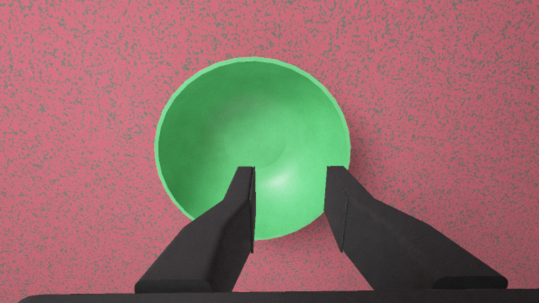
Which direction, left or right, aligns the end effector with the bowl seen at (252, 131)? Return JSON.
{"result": "left"}

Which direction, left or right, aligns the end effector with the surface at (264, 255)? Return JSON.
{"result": "left"}

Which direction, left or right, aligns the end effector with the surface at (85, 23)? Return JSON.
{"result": "left"}

